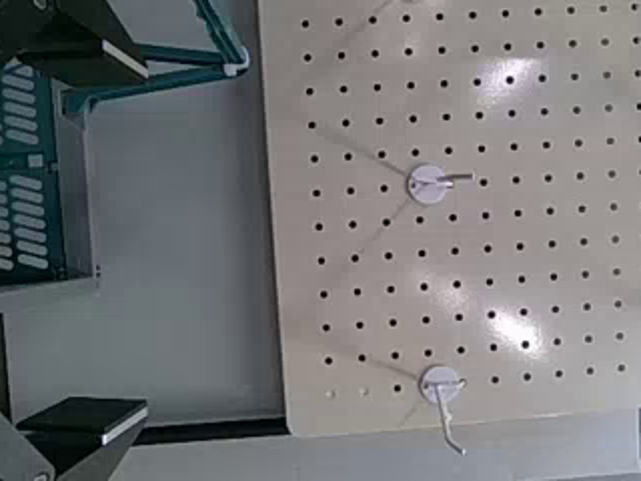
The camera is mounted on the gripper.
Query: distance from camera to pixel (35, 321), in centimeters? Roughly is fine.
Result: The camera is 42 centimeters from pixel (35, 321).
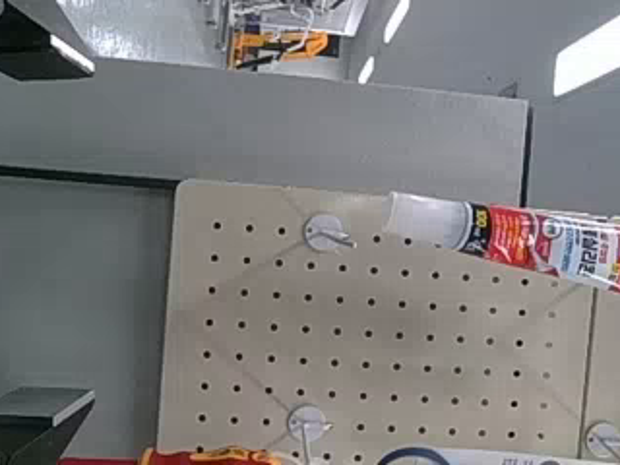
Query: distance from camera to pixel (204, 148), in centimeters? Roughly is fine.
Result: The camera is 41 centimeters from pixel (204, 148).
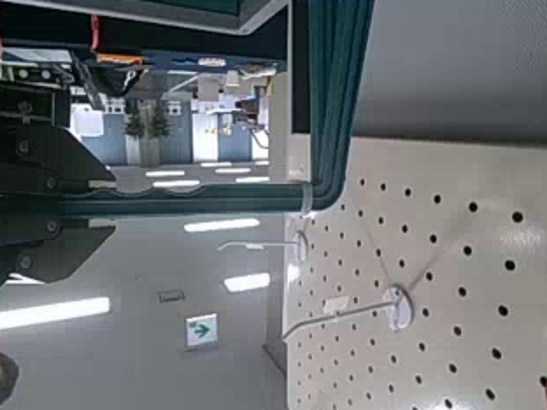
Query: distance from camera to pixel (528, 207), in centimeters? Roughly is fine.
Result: The camera is 21 centimeters from pixel (528, 207).
